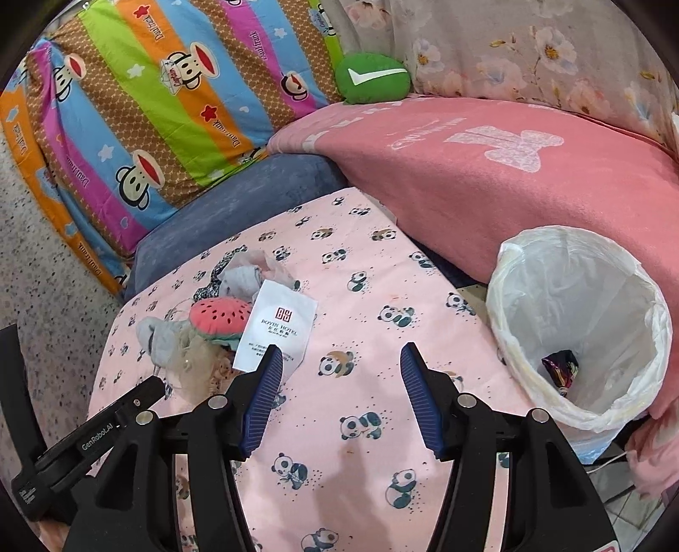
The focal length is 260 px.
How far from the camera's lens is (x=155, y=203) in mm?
776

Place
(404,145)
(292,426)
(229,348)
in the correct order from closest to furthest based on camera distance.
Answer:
(292,426) < (229,348) < (404,145)

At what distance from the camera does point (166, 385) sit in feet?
0.926

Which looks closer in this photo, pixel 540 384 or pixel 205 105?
pixel 540 384

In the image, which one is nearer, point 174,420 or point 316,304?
point 174,420

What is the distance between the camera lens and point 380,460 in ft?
0.563

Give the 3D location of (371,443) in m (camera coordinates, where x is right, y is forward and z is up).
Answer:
(0.025, 0.183, -0.127)

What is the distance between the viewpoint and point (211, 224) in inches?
25.59

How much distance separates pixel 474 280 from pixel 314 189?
528mm

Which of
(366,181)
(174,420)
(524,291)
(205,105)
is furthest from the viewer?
(205,105)

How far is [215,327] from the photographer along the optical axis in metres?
0.231

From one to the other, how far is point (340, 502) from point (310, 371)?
0.427 feet

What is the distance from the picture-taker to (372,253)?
0.341 m

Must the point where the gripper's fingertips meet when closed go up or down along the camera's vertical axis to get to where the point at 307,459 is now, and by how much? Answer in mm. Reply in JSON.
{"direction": "down", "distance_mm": 110}

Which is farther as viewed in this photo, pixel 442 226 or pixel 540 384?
pixel 442 226

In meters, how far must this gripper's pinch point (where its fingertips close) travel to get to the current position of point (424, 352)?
0.123

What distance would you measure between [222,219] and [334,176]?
1.213ft

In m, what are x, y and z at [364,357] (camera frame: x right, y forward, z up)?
(0.022, 0.241, -0.068)

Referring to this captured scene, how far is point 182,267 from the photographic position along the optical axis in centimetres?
50.3

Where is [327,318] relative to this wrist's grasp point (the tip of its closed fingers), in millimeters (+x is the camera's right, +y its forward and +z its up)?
(-16, 159, 0)

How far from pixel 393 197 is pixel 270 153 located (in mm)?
690

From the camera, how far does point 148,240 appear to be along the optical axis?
0.757m

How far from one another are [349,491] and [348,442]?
0.142 ft

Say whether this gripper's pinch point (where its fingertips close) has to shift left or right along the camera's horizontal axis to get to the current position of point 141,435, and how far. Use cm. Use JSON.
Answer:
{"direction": "left", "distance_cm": 6.3}

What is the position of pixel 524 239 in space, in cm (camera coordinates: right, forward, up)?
(21.6, 25.3, 5.4)

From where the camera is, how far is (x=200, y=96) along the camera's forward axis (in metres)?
0.674

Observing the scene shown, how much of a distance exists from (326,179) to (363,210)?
0.411 m
